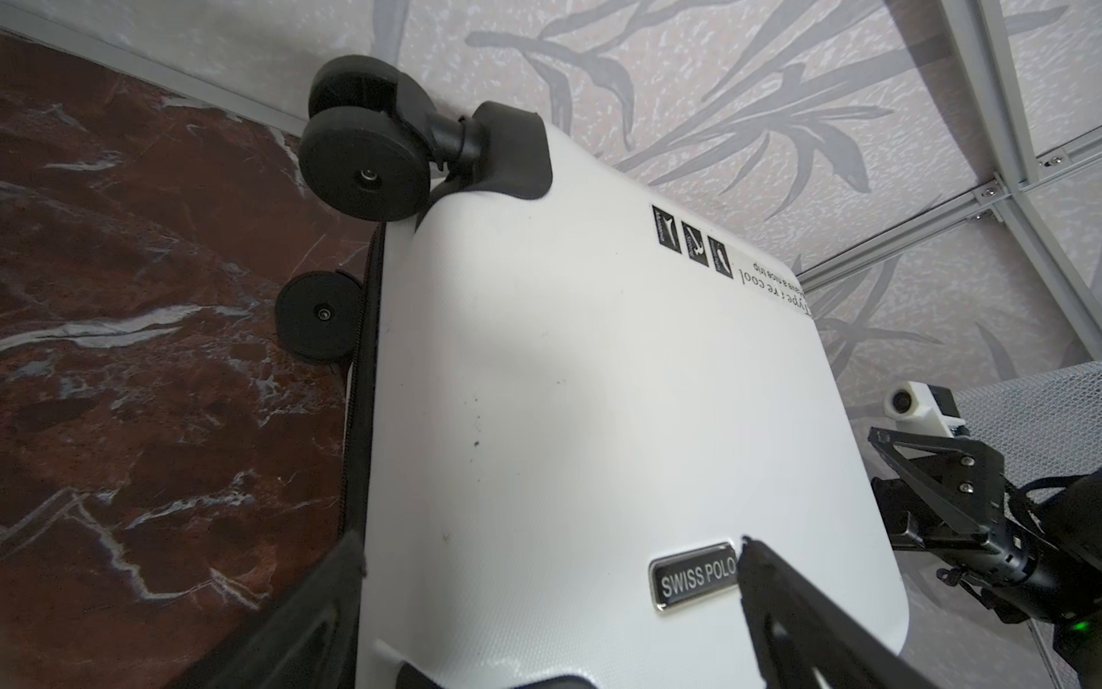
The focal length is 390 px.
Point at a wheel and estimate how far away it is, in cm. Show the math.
Pixel: (361, 161)
Edge pixels: (352, 215), (379, 113)
Size in pixels = √((379 - 352)² + (215 - 113)²) = 106 px
Actual size ≈ 4.6 cm
Depth = focal length · actual size / size in pixels = 390 · 4.6 / 106 = 16.9 cm
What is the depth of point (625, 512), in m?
0.14
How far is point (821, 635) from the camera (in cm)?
6.6
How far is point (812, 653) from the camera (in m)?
0.07
